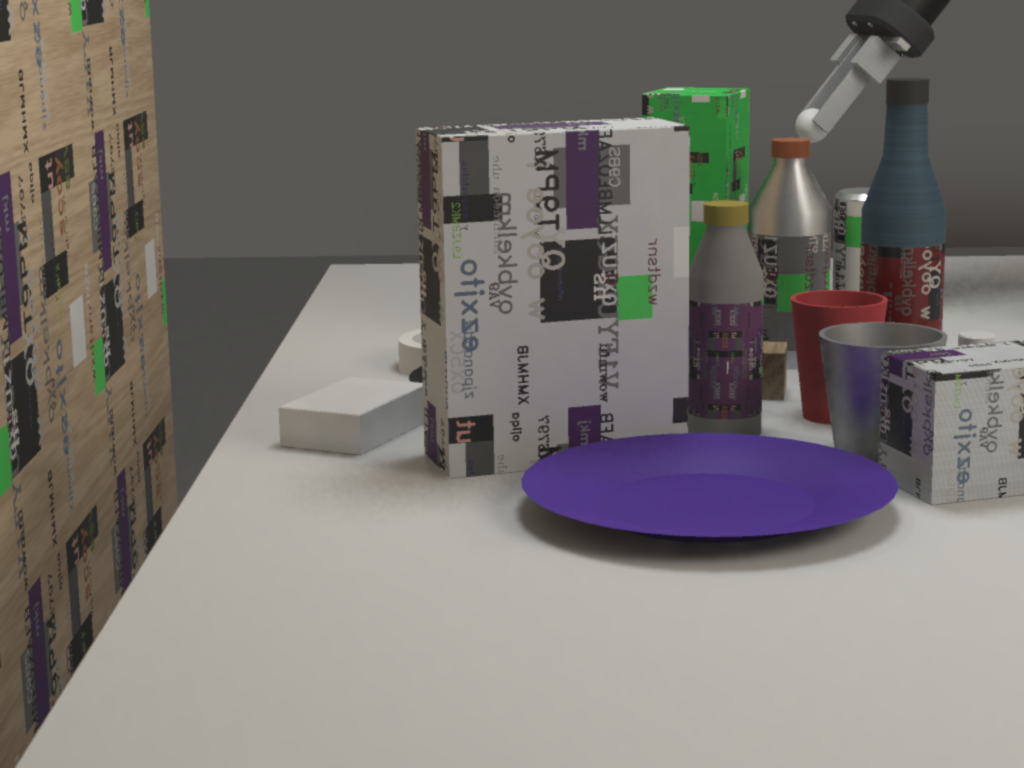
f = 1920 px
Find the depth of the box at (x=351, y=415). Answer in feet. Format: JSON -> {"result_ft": 4.2}
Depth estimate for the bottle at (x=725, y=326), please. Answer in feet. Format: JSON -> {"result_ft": 4.2}
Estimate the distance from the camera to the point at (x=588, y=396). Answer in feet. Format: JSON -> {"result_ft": 4.0}
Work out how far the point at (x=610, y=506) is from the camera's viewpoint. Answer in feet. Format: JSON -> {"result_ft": 3.7}
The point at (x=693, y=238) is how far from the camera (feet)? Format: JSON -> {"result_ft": 5.0}
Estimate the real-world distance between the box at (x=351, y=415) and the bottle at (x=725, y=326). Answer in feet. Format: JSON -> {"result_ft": 0.8}
